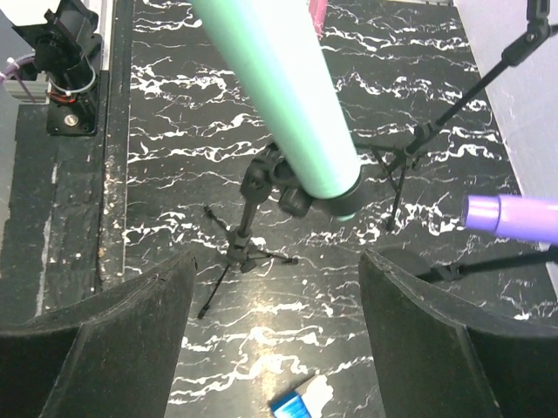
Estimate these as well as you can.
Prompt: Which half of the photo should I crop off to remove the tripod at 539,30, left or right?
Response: Right.

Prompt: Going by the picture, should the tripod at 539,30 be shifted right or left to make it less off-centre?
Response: Left.

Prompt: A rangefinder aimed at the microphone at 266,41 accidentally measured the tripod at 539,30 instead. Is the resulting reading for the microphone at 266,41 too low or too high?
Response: Too high.

